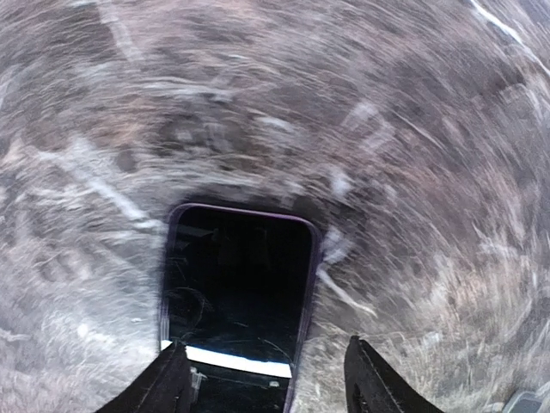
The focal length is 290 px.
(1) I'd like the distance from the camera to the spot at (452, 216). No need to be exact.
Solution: 6 in
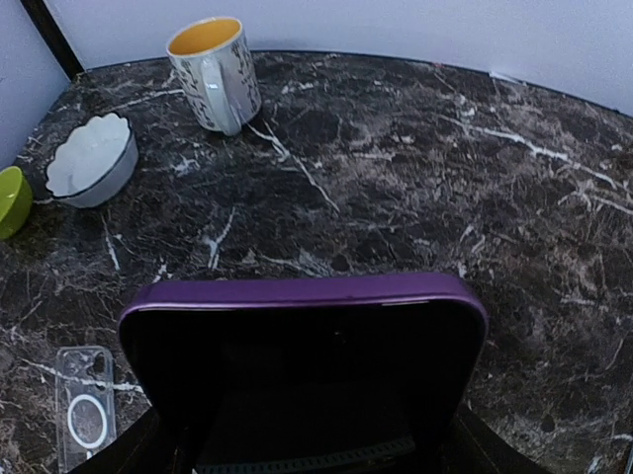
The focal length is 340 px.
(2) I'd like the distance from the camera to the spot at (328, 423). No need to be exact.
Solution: 3 in
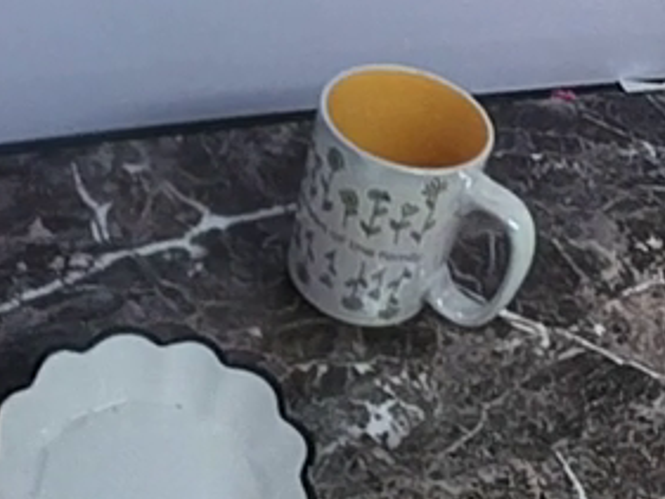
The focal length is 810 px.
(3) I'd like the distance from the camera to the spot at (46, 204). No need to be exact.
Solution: 18 in
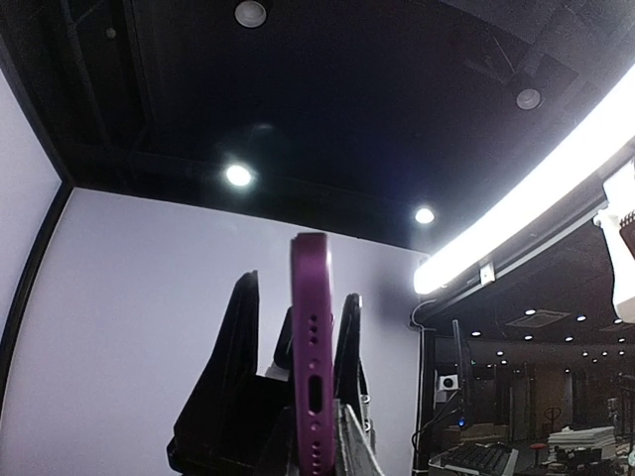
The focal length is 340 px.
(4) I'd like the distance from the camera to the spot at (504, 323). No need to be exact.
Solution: 180 in
